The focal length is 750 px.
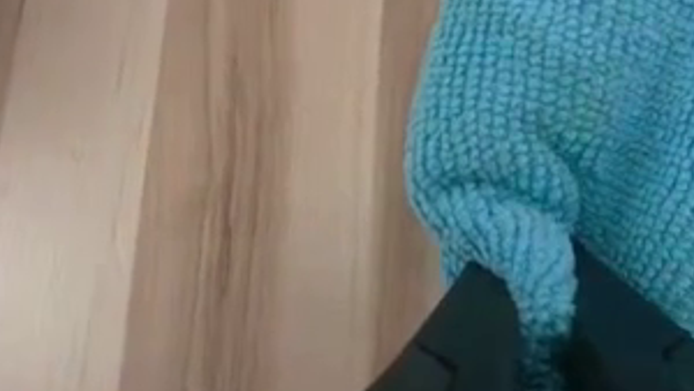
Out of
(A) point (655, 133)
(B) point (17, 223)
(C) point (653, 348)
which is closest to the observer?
(C) point (653, 348)

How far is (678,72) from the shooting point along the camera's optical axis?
93 millimetres

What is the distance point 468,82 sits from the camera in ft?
0.318

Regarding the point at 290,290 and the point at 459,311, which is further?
the point at 290,290

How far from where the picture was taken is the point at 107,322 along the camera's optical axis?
132 millimetres

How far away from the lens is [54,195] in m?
0.141

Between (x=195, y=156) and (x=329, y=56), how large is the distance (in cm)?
2.9

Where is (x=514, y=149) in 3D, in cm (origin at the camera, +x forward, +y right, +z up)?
(9.4, 2.1, 0.6)

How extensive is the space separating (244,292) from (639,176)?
0.065 metres

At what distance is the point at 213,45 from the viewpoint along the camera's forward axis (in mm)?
136

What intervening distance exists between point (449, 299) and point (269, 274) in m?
0.044

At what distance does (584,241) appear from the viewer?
96mm

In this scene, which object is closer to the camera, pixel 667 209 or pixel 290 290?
pixel 667 209

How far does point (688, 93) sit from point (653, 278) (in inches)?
0.95

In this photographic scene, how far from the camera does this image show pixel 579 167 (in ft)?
0.313

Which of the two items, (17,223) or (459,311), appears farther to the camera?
(17,223)

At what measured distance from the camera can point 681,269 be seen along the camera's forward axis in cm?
9.0

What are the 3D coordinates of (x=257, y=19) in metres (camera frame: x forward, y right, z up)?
(0.134, -0.015, 0.031)

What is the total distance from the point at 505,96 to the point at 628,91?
0.016 m

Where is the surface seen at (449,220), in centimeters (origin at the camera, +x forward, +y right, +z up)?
(9.4, 1.3, -0.3)

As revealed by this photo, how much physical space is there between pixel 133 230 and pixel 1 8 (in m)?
0.057

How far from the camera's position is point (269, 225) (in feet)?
0.413

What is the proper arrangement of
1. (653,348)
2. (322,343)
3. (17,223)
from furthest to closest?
(17,223) → (322,343) → (653,348)
